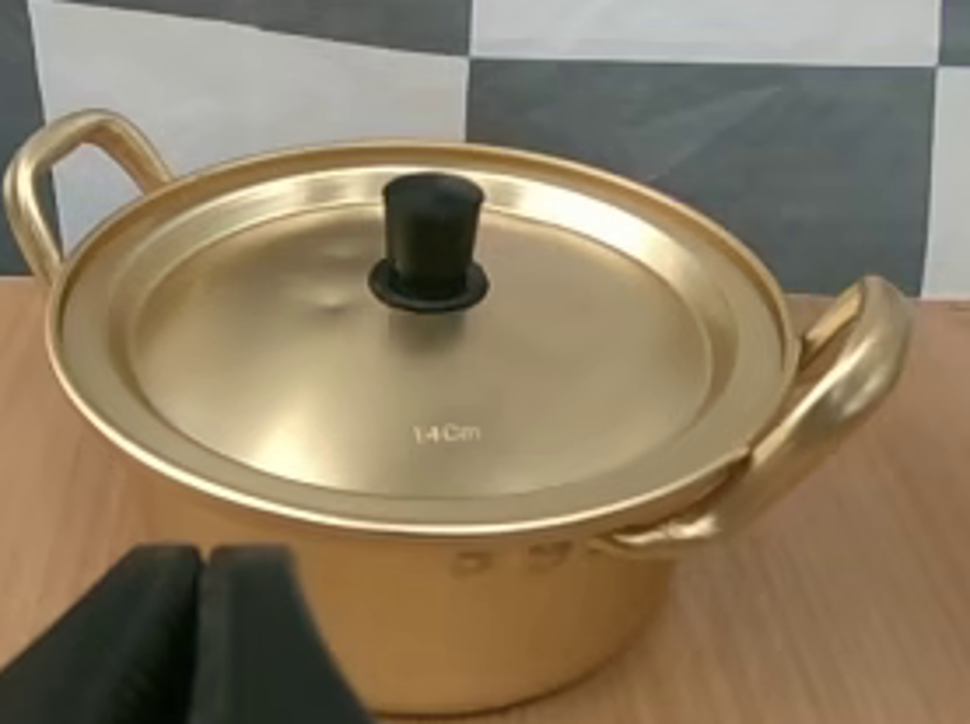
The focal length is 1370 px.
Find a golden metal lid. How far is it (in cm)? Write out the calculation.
Pixel: (229, 344)
Opposite edges: (51, 310), (791, 367)
Apparent span = sqrt((791 - 51)^2 + (367 - 310)^2) = 742 px
Physical span: about 16.7 cm
Distance from the camera = focal length * physical span / apparent span = 1370 * 16.7 / 742 = 30.8 cm
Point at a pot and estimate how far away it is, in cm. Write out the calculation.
Pixel: (485, 379)
Opposite edges: (70, 397), (817, 462)
Apparent span = sqrt((817 - 70)^2 + (462 - 397)^2) = 750 px
Physical span: about 15.2 cm
Distance from the camera = focal length * physical span / apparent span = 1370 * 15.2 / 750 = 27.8 cm
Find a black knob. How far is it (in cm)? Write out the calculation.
Pixel: (428, 274)
Opposite edges: (428, 173), (428, 309)
Apparent span = 309 - 173 = 136 px
Physical span: about 3.2 cm
Distance from the camera = focal length * physical span / apparent span = 1370 * 3.2 / 136 = 32.2 cm
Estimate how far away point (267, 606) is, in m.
0.103
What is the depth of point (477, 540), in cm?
25.7
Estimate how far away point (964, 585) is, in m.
0.341
